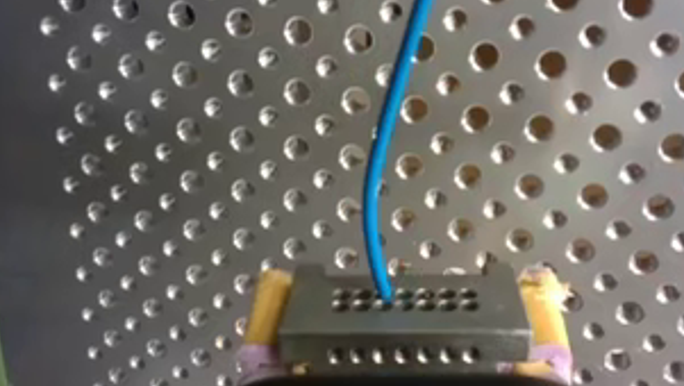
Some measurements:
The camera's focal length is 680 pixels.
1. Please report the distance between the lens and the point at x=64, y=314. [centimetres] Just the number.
30.2
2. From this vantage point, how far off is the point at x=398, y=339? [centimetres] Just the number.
11.3
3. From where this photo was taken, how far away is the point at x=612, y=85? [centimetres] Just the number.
20.0
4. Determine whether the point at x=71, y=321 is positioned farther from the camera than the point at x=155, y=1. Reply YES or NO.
YES
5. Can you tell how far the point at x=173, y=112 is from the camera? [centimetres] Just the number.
24.6
